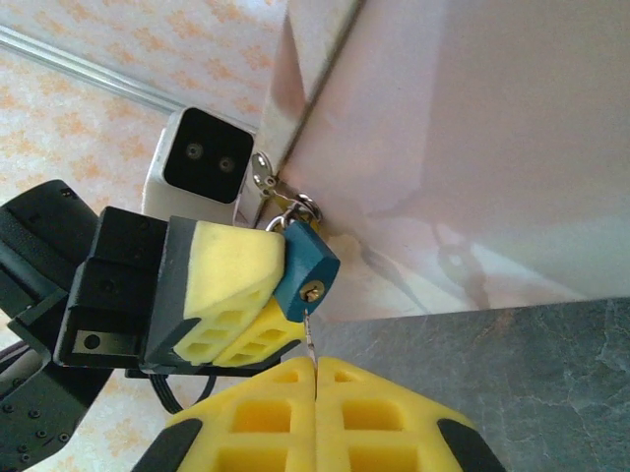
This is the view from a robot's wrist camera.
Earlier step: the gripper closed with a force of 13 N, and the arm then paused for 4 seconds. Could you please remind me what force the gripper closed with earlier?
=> 13 N
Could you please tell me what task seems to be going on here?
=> Unlocking a padlock with a key
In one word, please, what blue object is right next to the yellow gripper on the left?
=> Padlock
distance from camera to the hasp near (264, 182), in mm? Use a full sentence.
=> The hasp near (264, 182) has a depth from the camera of 141 mm.
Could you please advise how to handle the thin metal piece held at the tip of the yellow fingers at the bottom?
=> Please grip it firmly and keep it straight so that it doesn't bend or slip.
